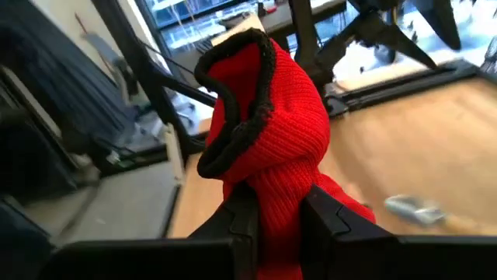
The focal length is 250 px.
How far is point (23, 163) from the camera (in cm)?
213.3
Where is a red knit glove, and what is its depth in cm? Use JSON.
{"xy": [267, 117], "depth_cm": 7.9}
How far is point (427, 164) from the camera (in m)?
0.434
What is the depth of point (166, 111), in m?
0.602
